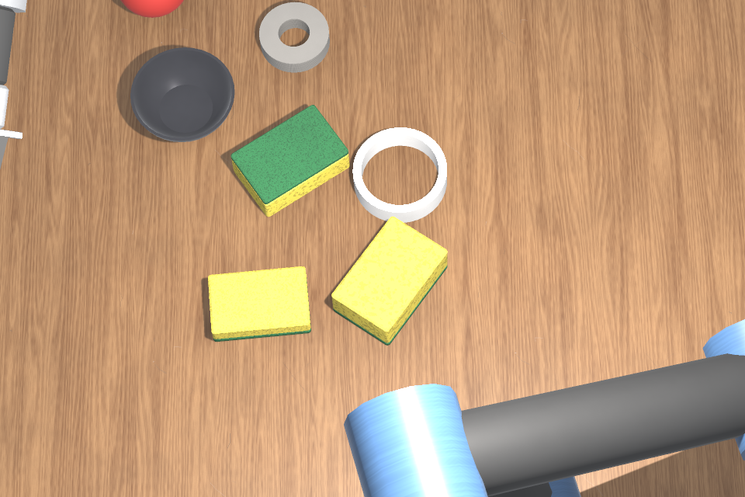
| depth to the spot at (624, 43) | 2.34 m |
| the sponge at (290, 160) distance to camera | 2.26 m |
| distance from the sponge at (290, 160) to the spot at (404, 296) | 0.18 m |
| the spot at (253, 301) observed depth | 2.21 m |
